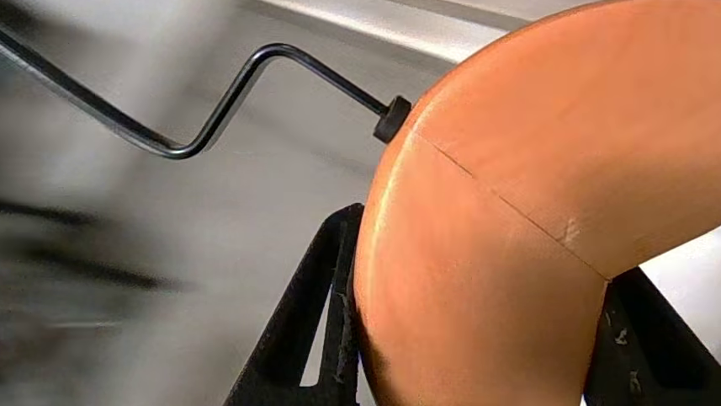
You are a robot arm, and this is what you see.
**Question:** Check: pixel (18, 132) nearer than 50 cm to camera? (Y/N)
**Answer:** N.

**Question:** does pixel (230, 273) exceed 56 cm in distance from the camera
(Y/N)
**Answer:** Y.

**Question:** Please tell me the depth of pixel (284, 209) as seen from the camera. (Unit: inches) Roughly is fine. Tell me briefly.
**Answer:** The distance between the lens and pixel (284, 209) is 45 in.

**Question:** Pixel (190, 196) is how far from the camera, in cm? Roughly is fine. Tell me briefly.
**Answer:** The estimated depth of pixel (190, 196) from the camera is 130 cm.

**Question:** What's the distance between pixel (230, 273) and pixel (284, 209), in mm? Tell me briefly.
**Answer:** The vector from pixel (230, 273) to pixel (284, 209) has a length of 174 mm.

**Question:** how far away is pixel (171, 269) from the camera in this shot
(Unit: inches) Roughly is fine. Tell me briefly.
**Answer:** Along the camera's viewing axis, pixel (171, 269) is 49 in out.

